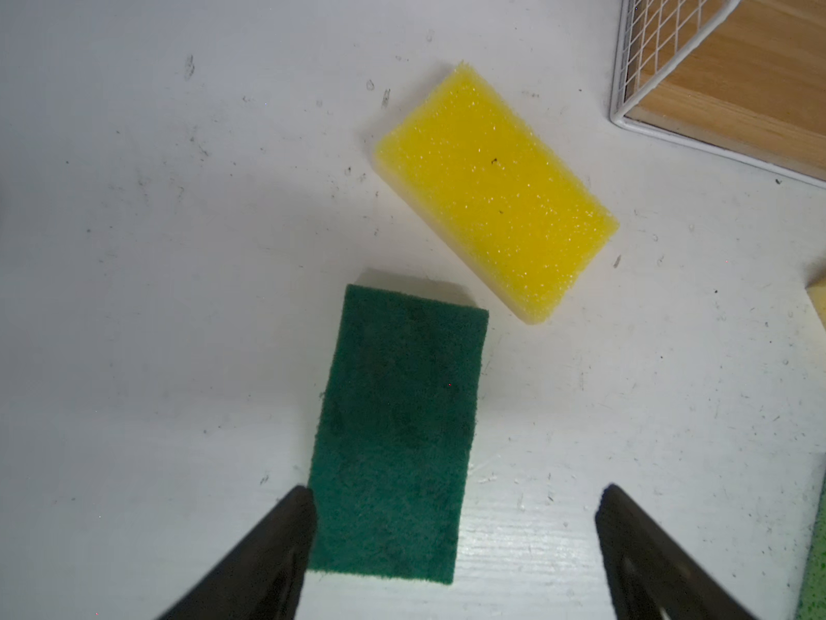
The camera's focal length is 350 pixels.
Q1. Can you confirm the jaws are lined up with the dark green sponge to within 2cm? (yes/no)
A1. No

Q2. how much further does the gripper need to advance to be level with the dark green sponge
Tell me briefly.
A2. About 5.4cm along the axis.

